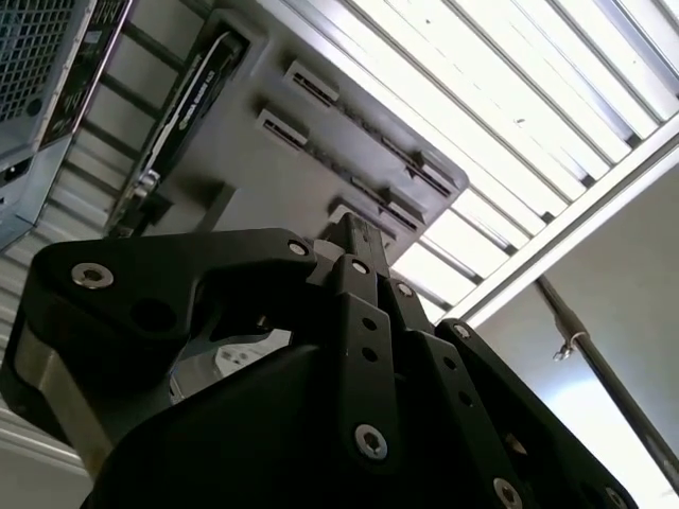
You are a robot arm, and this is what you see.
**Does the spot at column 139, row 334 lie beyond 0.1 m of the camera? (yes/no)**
no

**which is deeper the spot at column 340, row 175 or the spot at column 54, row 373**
the spot at column 340, row 175

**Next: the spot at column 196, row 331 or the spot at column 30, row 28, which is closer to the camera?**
the spot at column 196, row 331

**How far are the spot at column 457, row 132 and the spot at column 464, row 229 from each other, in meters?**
0.084 m

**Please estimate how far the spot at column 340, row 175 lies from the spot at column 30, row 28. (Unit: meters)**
0.195 m

